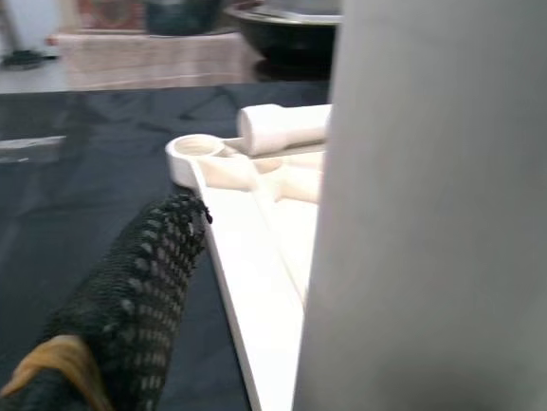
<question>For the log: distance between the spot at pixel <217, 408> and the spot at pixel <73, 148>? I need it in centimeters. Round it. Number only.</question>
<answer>35</answer>
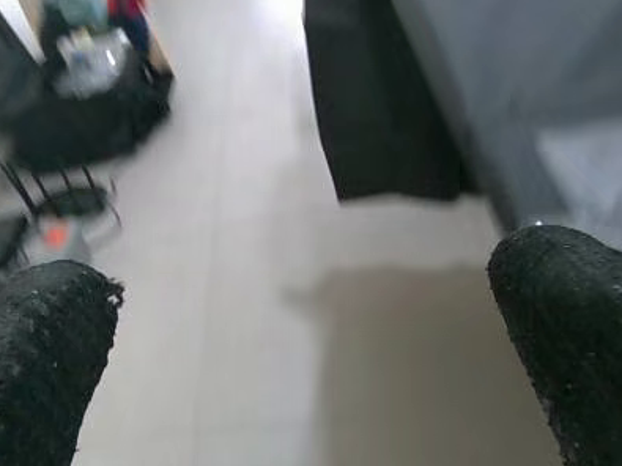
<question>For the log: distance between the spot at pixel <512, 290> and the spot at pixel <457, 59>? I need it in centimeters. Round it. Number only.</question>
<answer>24</answer>
